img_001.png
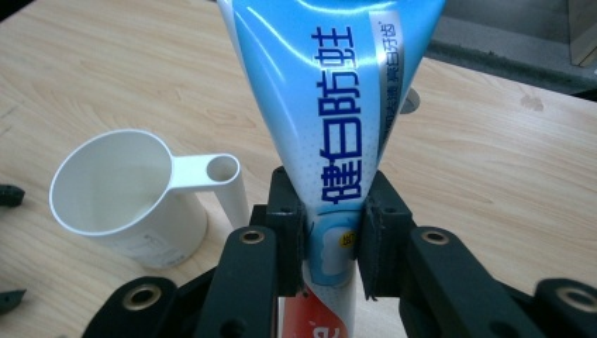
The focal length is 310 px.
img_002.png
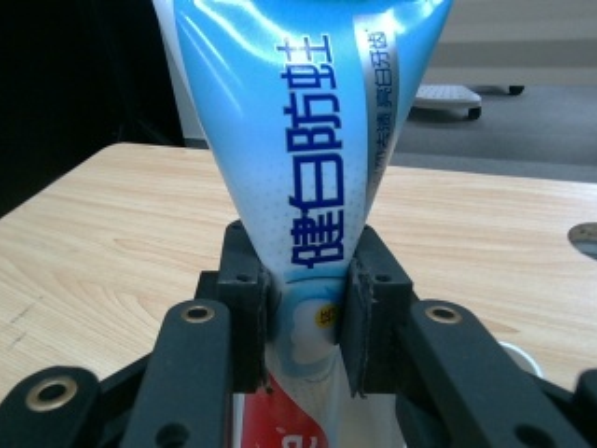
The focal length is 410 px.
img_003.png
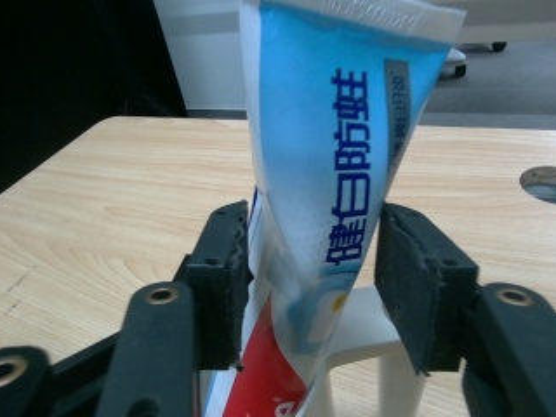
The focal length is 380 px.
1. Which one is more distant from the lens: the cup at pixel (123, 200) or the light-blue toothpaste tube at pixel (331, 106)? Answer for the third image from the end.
I think the cup.
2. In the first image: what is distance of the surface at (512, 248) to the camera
It's 26.7 cm away.
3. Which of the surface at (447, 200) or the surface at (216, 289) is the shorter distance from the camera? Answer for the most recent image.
the surface at (216, 289)
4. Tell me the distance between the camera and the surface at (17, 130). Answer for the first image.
The depth is 32.9 cm.
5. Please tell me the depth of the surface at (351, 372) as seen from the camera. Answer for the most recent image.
Maybe 21.0 cm.
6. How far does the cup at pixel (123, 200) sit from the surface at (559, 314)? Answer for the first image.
It comes to 27.1 cm.
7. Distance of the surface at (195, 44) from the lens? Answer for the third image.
Its depth is about 157.3 cm.
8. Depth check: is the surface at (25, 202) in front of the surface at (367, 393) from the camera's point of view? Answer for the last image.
No.
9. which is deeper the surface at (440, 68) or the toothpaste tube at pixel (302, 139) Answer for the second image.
The surface at (440, 68) sits farther back.
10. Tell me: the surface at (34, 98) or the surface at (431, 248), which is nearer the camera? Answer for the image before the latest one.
I'd say the surface at (431, 248).
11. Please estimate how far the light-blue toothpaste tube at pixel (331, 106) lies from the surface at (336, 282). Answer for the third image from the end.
approx 5.2 cm
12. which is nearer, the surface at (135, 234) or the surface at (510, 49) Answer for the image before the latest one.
Pretty sure it's the surface at (135, 234).
